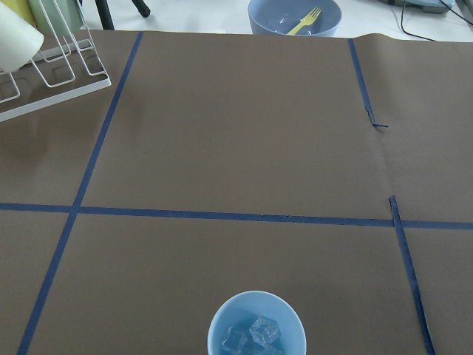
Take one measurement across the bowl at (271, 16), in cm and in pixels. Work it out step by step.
True span ~ 19.1 cm
Edge pixels: (249, 18), (341, 18)
Span in the image = 341 - 249 = 92 px
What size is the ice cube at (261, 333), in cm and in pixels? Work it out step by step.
True span ~ 2.6 cm
Edge pixels: (254, 341), (274, 321)
Span in the image = sqrt((274 - 254)**2 + (341 - 321)**2) = 28 px
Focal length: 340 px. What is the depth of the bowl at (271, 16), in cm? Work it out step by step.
Depth = focal length * true span / span in the image = 340 * 19.1 / 92 = 70.6 cm
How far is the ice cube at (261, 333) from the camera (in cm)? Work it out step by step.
Depth = focal length * true span / span in the image = 340 * 2.6 / 28 = 31.6 cm
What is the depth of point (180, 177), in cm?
46.0
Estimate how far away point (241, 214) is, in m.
0.428
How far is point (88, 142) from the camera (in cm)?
49.3
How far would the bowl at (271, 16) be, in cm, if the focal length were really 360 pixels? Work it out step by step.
Depth = focal length * true span / span in the image = 360 * 19.1 / 92 = 74.7 cm
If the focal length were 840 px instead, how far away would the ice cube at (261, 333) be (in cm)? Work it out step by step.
Depth = focal length * true span / span in the image = 840 * 2.6 / 28 = 78.0 cm
